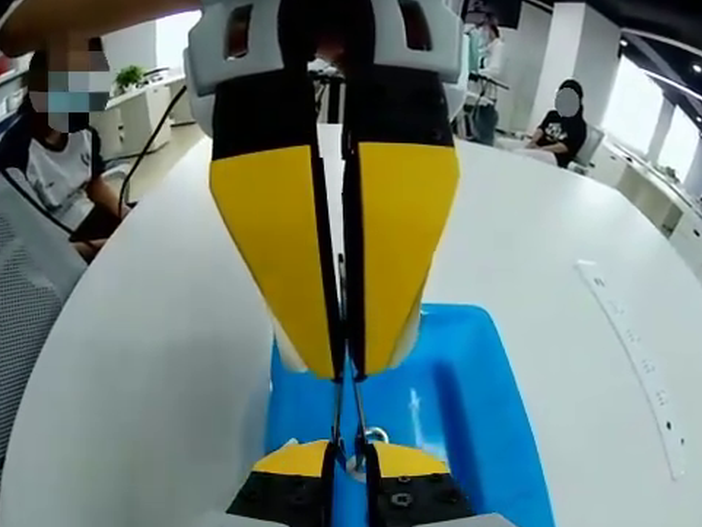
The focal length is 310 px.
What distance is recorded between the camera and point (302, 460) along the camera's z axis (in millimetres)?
81

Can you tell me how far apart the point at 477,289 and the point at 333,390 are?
163 mm

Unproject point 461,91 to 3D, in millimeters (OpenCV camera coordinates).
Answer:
(28, -45, 67)

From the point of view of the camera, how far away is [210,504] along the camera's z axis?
114 millimetres

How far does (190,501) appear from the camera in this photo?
0.112 meters

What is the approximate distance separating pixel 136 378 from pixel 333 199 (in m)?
0.281

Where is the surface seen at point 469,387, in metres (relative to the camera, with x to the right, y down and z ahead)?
(0.073, 0.074, 0.168)

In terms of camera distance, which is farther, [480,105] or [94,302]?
[480,105]

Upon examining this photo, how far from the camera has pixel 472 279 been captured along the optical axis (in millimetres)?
272

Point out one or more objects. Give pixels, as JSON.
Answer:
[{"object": "tweezers", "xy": [358, 410]}]

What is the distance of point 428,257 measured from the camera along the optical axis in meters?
0.061

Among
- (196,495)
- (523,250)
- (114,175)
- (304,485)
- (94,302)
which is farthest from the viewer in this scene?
(114,175)

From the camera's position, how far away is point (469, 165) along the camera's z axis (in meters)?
0.520

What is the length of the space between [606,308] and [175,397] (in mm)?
418

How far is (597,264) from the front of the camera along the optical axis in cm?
32.7

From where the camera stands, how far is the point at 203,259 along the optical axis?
0.867 ft

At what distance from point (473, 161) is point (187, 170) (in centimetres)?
50.8

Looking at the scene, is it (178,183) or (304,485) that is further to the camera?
(178,183)
